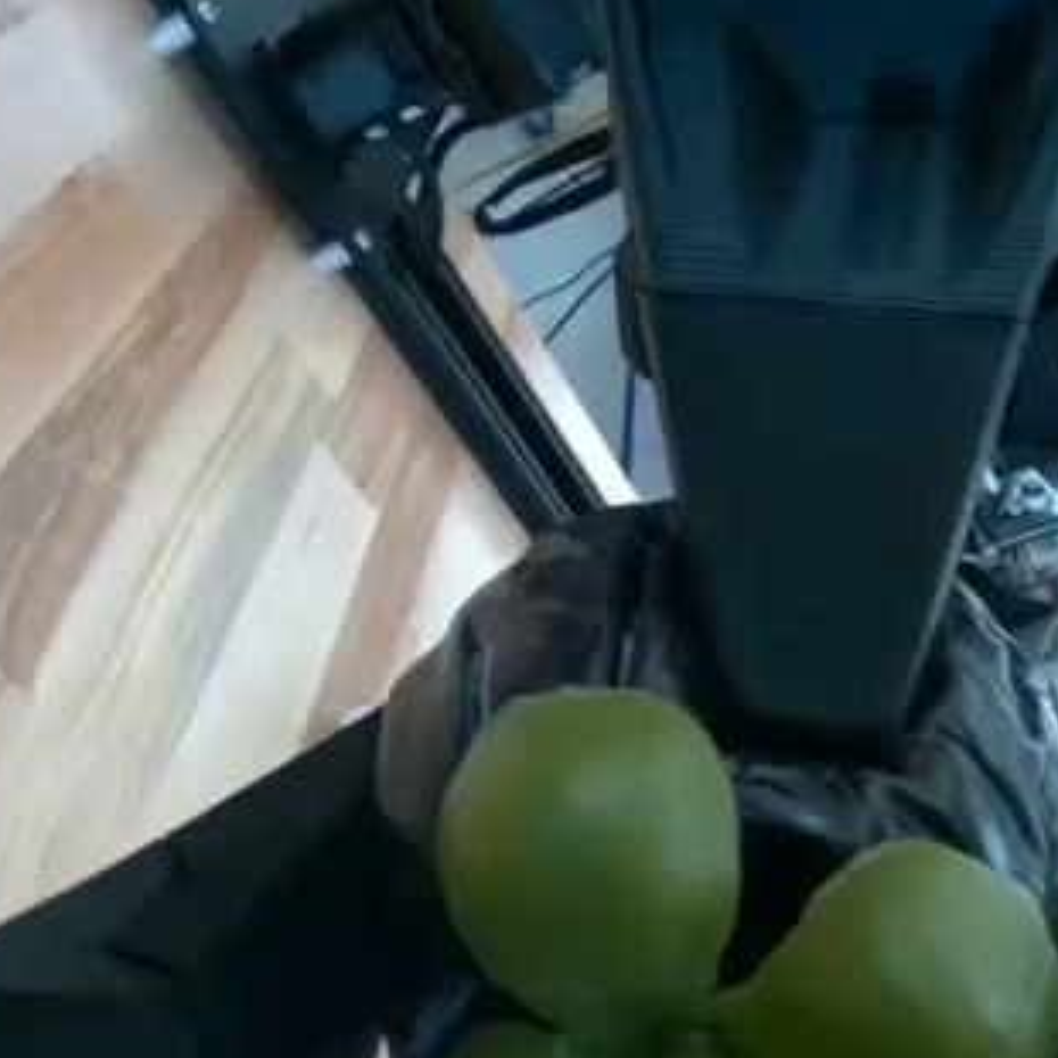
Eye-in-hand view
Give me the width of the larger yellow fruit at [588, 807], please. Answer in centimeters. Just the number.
1.9
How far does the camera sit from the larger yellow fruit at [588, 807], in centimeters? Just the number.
6.6
